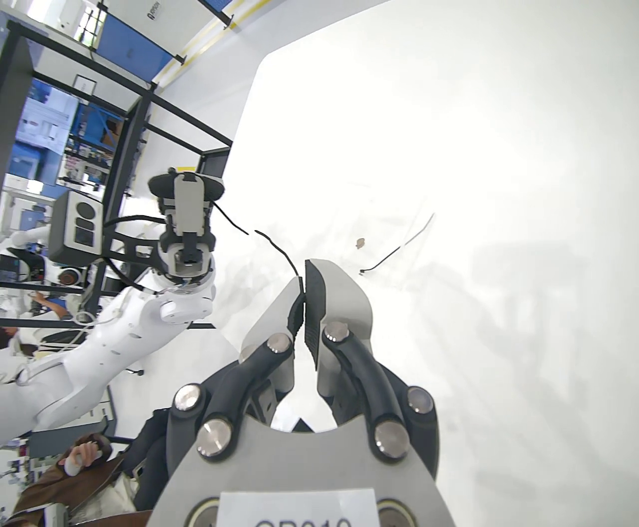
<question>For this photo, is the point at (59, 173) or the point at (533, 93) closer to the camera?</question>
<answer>point at (533, 93)</answer>
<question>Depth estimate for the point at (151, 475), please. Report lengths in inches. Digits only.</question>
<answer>29.6</answer>
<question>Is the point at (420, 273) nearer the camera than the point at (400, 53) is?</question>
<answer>yep</answer>
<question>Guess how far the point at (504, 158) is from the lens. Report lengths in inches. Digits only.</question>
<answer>8.4</answer>
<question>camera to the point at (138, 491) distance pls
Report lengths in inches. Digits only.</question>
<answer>30.6</answer>
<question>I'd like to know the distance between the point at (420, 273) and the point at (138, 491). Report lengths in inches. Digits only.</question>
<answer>47.2</answer>
